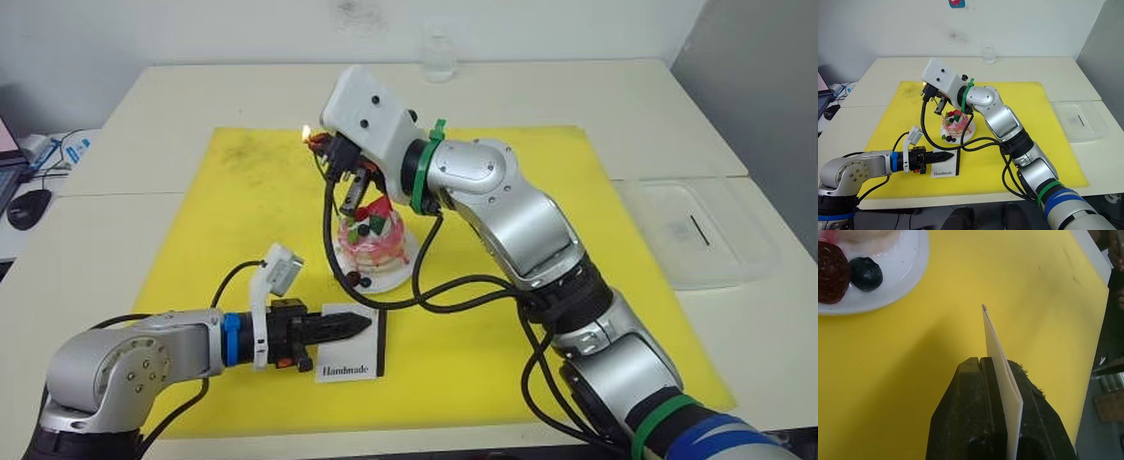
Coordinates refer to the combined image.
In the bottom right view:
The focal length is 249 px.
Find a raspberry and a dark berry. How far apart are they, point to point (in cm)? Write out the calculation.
Raspberry: at (820, 271), depth: about 7.5 cm
Dark berry: at (866, 272), depth: about 8.9 cm
Offset in the image plane: about 0.9 cm
Depth offset = 8.9 - 7.5 = 1.4 cm
Distance = sqrt(offset in the image plane^2 + depth offset^2) = sqrt(0.9^2 + 1.4^2) = 1.7 cm
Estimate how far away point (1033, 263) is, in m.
0.237
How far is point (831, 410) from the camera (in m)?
0.084
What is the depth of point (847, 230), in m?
0.082
